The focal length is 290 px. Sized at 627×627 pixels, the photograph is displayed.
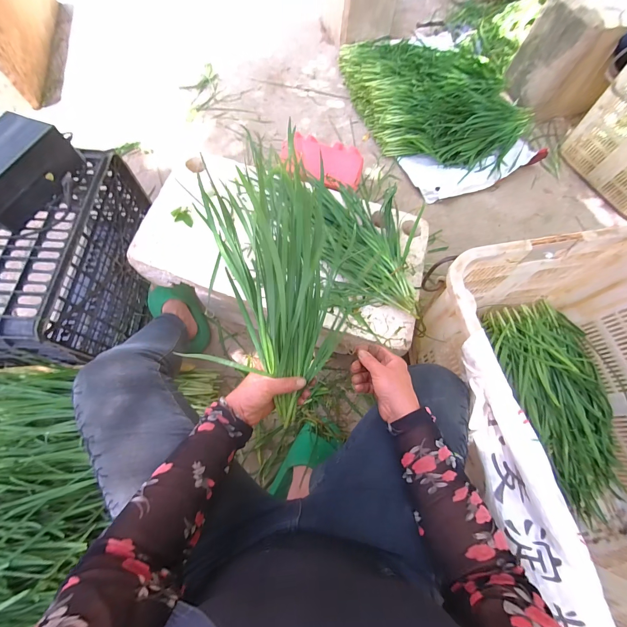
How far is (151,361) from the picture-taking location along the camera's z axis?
0.460 metres

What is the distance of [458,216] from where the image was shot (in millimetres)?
1022

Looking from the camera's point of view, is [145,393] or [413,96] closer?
[145,393]

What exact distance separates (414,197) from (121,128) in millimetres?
1138

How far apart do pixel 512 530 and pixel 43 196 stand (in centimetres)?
99.9

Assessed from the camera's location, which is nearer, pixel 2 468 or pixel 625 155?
pixel 2 468

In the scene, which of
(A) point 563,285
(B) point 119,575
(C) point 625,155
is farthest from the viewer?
(C) point 625,155

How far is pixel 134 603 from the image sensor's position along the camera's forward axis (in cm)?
23.1

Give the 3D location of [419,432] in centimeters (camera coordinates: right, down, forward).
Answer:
(14.1, 15.8, 38.9)

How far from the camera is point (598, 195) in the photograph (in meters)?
1.064

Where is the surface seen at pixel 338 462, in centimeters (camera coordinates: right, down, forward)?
(4.5, 26.8, 52.7)

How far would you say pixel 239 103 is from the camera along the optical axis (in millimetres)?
1197

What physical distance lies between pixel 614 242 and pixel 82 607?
91.9cm

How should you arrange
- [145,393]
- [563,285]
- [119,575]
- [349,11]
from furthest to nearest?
[349,11] → [563,285] → [145,393] → [119,575]

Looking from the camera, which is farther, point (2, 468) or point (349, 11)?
point (349, 11)

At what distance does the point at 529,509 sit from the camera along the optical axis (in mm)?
422

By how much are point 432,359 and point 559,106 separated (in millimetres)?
1205

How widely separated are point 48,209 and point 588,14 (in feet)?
5.252

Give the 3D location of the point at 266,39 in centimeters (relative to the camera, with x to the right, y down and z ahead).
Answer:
(-21.9, -127.6, 136.1)

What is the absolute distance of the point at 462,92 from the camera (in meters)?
1.048

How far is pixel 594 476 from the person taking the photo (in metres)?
0.711

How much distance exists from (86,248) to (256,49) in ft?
4.314

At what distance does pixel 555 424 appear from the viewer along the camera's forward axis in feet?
2.298
